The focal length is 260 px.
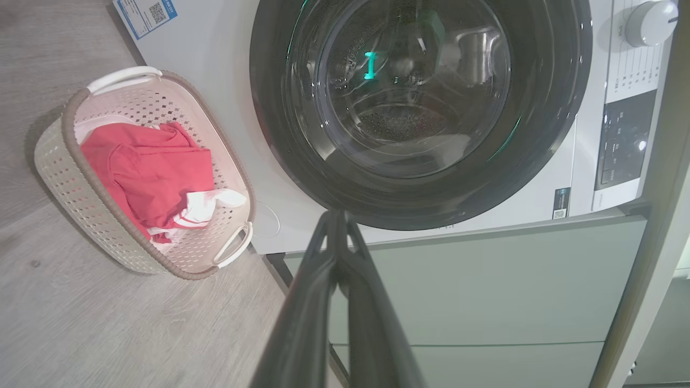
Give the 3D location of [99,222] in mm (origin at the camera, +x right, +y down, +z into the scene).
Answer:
(-337, 24, 348)

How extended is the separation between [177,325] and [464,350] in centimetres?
81.1

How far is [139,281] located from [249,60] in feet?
1.465

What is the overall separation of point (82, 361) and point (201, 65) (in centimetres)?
52.6

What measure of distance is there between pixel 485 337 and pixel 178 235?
0.858 metres

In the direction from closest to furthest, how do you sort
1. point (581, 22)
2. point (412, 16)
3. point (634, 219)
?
point (581, 22) → point (412, 16) → point (634, 219)

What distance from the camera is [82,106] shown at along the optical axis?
33.4 centimetres

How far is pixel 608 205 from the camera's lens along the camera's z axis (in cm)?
48.2

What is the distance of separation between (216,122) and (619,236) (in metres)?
0.831

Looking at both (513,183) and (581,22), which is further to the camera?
(513,183)

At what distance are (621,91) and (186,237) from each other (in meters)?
0.810

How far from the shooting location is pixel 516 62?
1.224 feet

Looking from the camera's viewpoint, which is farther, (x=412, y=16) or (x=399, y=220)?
(x=399, y=220)

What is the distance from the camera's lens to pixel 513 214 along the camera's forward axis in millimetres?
522

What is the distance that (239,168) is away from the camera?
54.1cm

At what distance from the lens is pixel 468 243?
595 millimetres

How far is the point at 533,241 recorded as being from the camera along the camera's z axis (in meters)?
0.560

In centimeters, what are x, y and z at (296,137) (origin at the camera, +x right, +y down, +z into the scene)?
(-8.8, -12.3, 47.9)

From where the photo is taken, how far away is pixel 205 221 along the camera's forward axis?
0.536m

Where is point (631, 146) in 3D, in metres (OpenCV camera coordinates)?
(0.492, -0.101, 0.427)

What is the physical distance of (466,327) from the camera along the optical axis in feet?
2.500

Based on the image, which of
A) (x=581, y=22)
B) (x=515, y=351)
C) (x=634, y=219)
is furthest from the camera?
(x=515, y=351)
